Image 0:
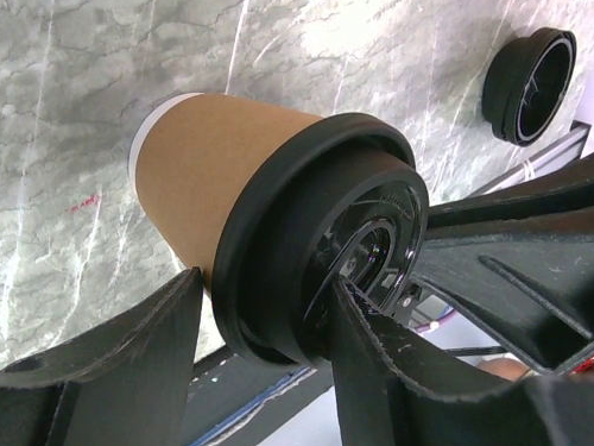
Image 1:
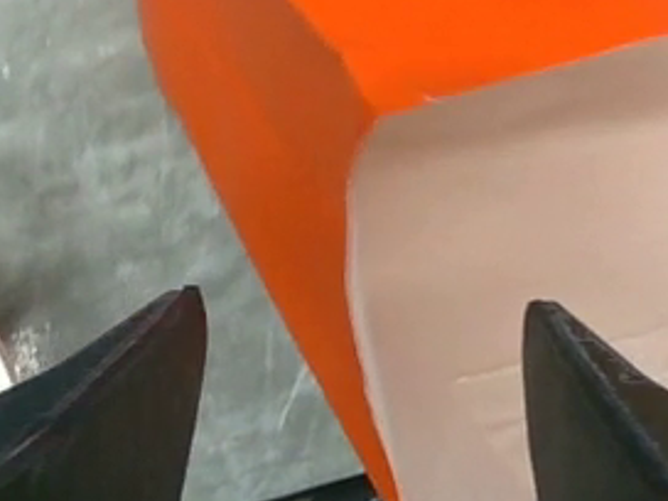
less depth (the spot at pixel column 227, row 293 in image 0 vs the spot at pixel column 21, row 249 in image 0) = the spot at pixel column 227, row 293 in image 0
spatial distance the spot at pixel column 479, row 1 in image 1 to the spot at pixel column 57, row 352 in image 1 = 29.1 cm
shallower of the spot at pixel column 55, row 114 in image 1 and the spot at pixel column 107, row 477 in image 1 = the spot at pixel column 107, row 477 in image 1
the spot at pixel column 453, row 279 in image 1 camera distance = 29.1 cm
